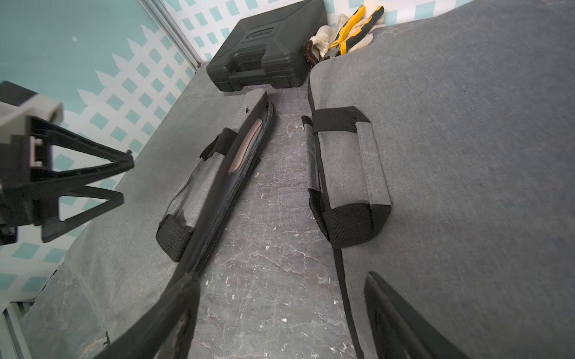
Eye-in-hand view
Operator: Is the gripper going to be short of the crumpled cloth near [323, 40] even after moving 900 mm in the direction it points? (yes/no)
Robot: No.
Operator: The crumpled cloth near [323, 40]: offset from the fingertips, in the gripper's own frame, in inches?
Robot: It's 2.8 in to the right, 5.3 in up and 15.2 in forward in the gripper's frame.
